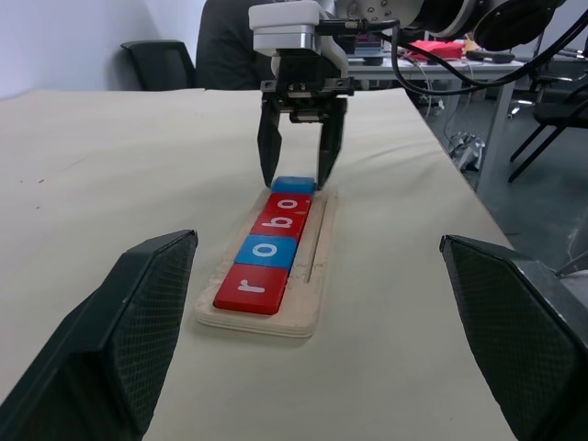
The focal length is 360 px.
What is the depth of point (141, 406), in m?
0.066
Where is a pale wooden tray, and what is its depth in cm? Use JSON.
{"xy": [297, 317], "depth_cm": 16.3}
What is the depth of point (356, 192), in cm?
28.7
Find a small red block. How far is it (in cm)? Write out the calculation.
Position in the image: (252, 288)
Opposite edges: (222, 285), (283, 292)
Apparent size = sqrt((283 - 222)^2 + (292 - 285)^2) = 61 px
Physical size: about 3.1 cm
Depth = focal length * physical size / apparent size = 360 * 3.1 / 61 = 18.3 cm
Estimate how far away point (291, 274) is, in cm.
18.6
